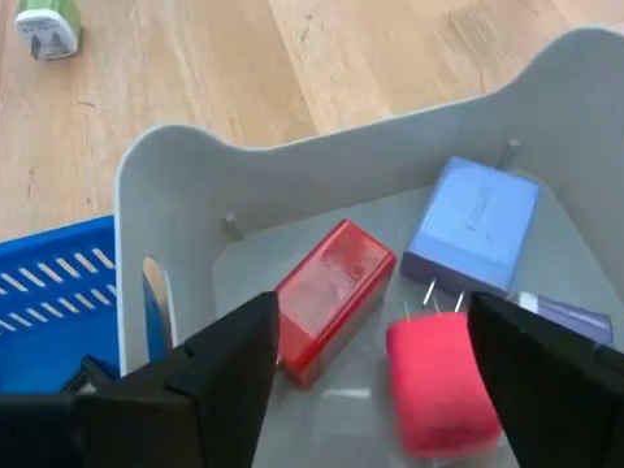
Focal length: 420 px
end effector line-up move for the pinkish-red plug block at (436, 382): 0.024 m to the right, 0.039 m down.
the light-blue cube at (475, 228) lateral offset relative to the gripper: 0.050 m to the right.
end effector to the pinkish-red plug block at (436, 382) axial: 0.018 m.
L/R of the red block at (330, 299) w.r.t. gripper: Left.
